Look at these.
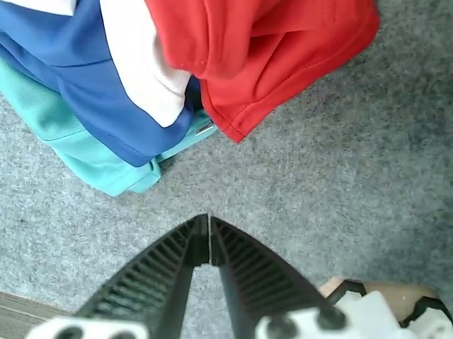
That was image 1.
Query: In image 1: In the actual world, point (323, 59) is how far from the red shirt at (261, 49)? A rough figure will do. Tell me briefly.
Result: Estimated: 4 centimeters.
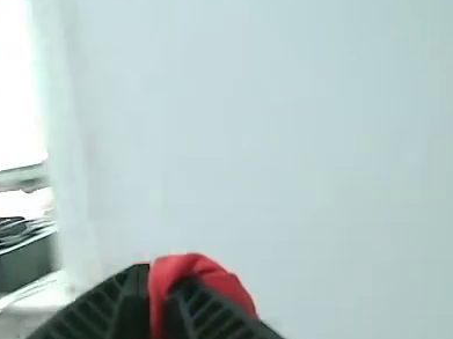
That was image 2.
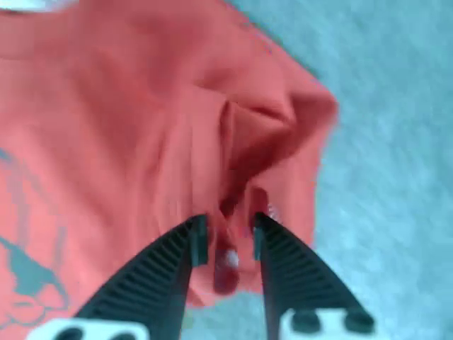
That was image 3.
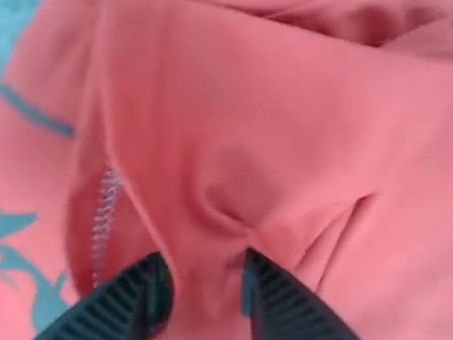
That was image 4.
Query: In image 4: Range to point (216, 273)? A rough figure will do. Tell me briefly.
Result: Estimated at 14 centimeters.
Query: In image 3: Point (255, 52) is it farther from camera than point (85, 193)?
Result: No.
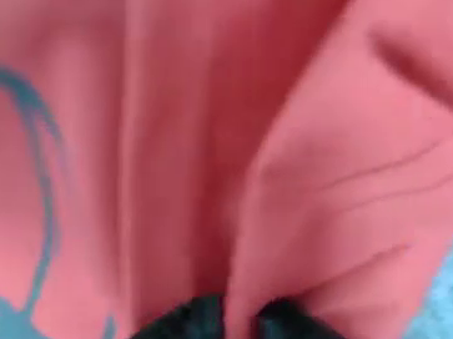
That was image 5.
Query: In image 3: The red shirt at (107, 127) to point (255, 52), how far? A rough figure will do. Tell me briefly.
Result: Around 7 centimeters, point to point.
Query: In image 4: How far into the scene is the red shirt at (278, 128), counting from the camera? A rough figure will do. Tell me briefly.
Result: Estimated at 13 centimeters.
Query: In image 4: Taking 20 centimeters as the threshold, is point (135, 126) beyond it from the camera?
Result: No.
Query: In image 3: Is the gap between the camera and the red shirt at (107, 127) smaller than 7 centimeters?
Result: No.
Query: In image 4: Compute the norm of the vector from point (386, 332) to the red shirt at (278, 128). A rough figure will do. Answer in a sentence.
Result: The distance is about 8 centimeters.
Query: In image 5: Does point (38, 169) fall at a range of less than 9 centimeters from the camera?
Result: No.
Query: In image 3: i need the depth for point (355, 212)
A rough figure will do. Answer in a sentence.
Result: Point (355, 212) sits about 16 centimeters away.
